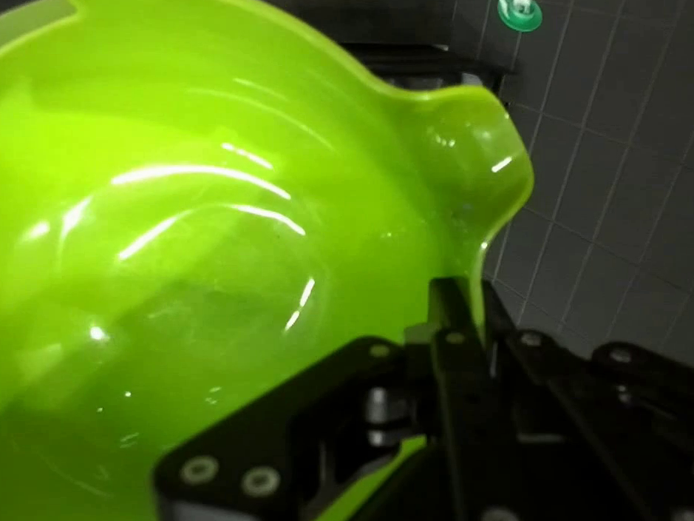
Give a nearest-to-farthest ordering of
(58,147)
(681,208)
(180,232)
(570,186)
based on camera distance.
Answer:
(58,147), (180,232), (681,208), (570,186)

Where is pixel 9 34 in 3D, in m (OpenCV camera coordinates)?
(-0.096, -0.065, 0.159)

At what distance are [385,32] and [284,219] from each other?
39.2 cm

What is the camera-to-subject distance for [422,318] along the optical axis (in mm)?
206

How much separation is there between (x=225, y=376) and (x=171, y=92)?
11.6cm

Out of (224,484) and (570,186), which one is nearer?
(224,484)

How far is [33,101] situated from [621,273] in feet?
1.579

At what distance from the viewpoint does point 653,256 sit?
468 millimetres

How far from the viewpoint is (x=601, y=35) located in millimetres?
463

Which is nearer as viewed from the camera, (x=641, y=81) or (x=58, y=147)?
(x=58, y=147)

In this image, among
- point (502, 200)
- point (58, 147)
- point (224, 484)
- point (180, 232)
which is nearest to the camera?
point (224, 484)

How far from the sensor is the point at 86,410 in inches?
8.49

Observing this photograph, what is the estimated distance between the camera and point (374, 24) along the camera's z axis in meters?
0.539

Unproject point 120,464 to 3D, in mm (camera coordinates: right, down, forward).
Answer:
(-87, 79, 214)

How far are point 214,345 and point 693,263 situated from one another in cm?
40.5

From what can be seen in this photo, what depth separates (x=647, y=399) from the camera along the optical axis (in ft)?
0.361

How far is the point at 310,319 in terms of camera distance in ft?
0.766

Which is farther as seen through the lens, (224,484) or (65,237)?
(65,237)

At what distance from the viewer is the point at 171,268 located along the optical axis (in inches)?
8.97

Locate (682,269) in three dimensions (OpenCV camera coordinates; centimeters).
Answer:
(28.5, 0.8, 45.0)

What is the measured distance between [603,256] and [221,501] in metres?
0.502

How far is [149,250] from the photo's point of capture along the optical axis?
226 mm
